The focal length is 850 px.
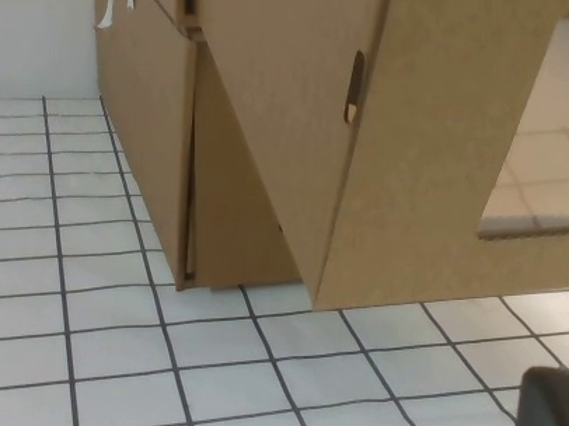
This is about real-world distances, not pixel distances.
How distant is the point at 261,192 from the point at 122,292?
96mm

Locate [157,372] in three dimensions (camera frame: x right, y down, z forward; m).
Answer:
(-0.060, 0.075, 0.397)

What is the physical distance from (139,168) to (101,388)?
20.7 cm

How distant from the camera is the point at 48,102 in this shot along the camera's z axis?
71.7 cm

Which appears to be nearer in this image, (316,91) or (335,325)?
(316,91)

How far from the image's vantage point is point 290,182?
0.267 meters

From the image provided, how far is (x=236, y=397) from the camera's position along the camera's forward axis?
1.263 feet

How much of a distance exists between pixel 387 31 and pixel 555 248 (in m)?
0.105

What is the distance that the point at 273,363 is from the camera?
1.344ft

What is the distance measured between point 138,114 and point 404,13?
14.21 inches

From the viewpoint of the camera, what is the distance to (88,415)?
1.203ft

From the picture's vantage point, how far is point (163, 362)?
40.5 centimetres

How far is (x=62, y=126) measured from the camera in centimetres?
67.0

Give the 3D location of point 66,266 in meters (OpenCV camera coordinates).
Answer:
(-0.123, 0.030, 0.478)

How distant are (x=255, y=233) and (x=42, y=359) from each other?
12.4 cm

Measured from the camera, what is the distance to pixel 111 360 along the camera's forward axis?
0.404 metres

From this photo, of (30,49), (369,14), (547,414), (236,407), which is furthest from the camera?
(30,49)

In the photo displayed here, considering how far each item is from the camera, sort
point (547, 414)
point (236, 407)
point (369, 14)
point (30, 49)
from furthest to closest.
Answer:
point (30, 49)
point (236, 407)
point (369, 14)
point (547, 414)

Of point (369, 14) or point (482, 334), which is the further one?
point (482, 334)

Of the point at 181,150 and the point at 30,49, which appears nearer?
the point at 181,150

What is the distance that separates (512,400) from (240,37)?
0.211 metres

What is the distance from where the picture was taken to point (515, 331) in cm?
44.8

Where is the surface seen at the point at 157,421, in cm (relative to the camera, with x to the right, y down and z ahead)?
(-5.5, 9.1, 36.7)
